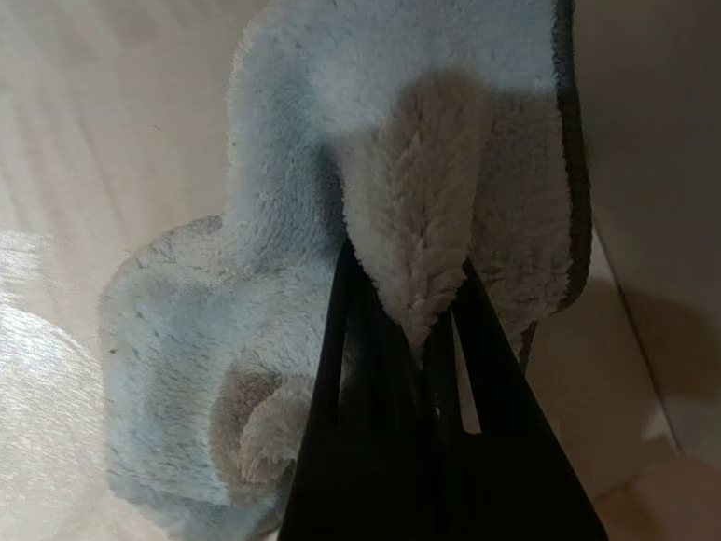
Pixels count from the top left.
How far from the camera would you say pixel (663, 387) is (inches)? Roughly 9.1 inches.
what depth is pixel (519, 255) at
Give it in inches. Maybe 5.1 inches.
Is it pixel (534, 289) or pixel (613, 188) that's farther from the camera? I think pixel (613, 188).
How far back from the lens is pixel (198, 470) (inches)? The depth is 6.1 inches.
What distance is pixel (222, 294) from the camera at (inches)? Maybe 5.7 inches.
